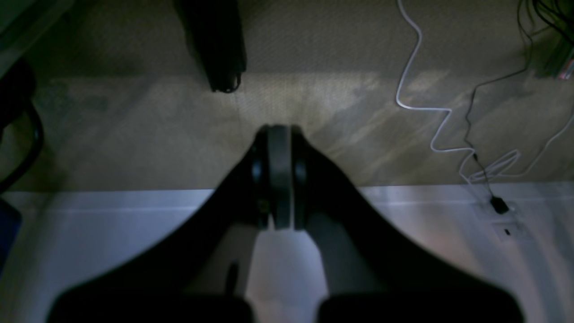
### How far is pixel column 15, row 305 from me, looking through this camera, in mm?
Close to 992 mm.

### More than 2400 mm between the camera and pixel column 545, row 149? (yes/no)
no

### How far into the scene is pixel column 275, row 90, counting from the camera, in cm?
Looks like 77.5 cm.

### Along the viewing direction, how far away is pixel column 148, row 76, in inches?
It's about 28.2 in away.

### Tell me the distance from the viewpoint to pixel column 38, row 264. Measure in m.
Estimated at 1.059 m.

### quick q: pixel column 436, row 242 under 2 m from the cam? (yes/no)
yes

